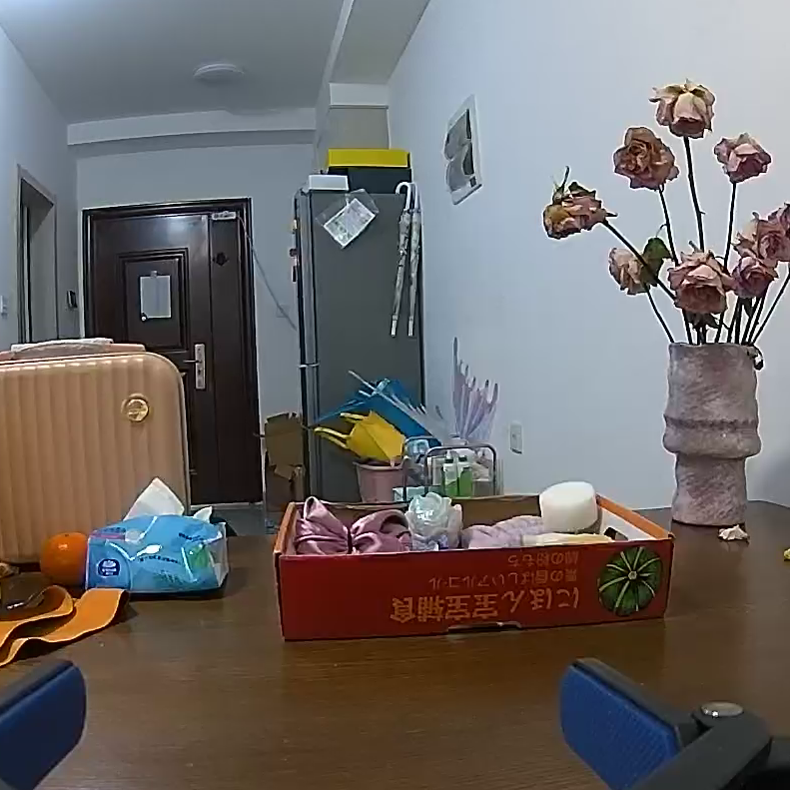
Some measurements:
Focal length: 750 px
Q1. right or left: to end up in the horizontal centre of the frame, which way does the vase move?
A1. left

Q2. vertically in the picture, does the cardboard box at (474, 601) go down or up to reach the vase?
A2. up

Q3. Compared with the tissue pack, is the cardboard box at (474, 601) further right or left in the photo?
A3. right

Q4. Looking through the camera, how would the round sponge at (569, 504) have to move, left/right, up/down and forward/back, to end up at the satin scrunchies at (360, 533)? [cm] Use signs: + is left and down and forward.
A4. (21.1, 2.3, -5.8)

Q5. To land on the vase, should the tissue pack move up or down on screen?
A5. up

